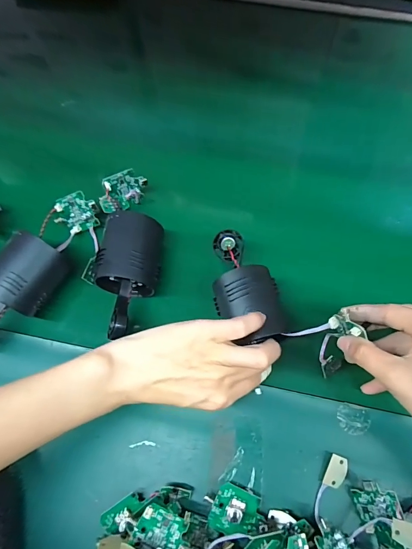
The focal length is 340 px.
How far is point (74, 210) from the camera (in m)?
0.345
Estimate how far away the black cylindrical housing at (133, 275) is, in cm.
31.3
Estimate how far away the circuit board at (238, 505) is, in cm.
27.3
